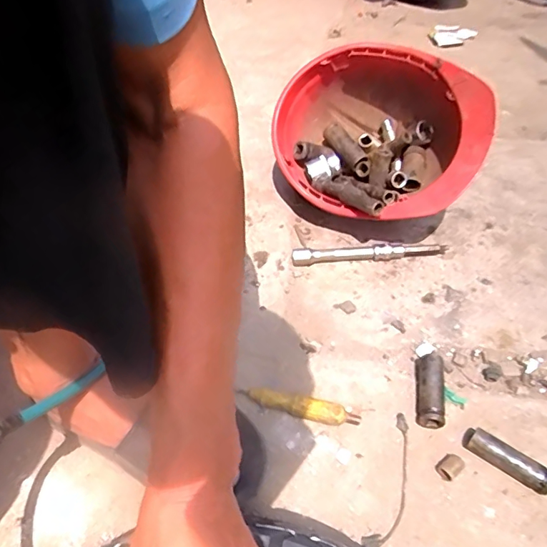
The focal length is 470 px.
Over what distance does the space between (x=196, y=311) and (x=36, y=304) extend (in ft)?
0.324

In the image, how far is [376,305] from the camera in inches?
23.41

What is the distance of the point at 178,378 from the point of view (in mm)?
285

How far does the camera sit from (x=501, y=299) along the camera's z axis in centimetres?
59.1

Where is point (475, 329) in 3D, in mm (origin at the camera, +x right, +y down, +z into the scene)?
(242, 68, 564)

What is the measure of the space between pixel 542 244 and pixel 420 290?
0.196 meters

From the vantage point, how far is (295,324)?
57.4cm

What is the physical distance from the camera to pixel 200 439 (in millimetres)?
280

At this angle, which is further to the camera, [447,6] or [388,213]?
[447,6]

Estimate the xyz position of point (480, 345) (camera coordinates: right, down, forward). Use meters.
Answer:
(0.241, 0.085, 0.550)

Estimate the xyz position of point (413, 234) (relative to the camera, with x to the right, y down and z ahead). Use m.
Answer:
(0.200, -0.055, 0.685)

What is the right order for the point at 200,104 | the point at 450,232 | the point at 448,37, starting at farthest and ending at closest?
the point at 448,37 > the point at 450,232 > the point at 200,104

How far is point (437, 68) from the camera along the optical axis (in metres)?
0.624

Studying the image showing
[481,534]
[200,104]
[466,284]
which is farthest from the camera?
[466,284]

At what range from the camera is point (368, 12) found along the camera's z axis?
1.369 metres

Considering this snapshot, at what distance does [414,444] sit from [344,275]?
0.789ft

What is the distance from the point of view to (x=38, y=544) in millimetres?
402

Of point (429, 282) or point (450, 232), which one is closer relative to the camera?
point (429, 282)

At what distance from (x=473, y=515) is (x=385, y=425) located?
11.2 cm

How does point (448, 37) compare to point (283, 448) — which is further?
point (448, 37)

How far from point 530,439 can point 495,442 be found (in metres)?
0.051

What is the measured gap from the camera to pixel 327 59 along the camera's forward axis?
0.687 meters
